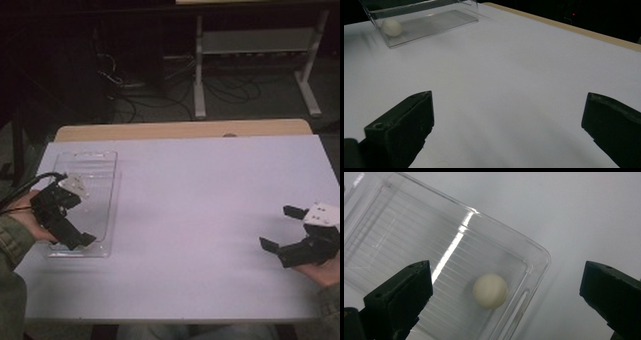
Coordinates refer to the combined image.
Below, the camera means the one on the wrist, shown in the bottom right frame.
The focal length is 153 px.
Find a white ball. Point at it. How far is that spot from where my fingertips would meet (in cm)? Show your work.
Where the fingertips would meet: at (505, 266), depth ≈ 11.4 cm
White ball: at (490, 290), depth ≈ 19.8 cm
Ahead = object depth − fingertip depth = 19.8 − 11.4 = 8.4 cm
Right of the fingertips ≈ -1.3 cm
Down from the fingertips ≈ 3.8 cm
Distance = √(ahead² + right² + down²) = √(8.4² + (-1.3)² + 3.8²) = 9.3 cm
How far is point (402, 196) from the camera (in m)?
0.230
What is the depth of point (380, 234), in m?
0.224
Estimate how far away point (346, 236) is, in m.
0.229
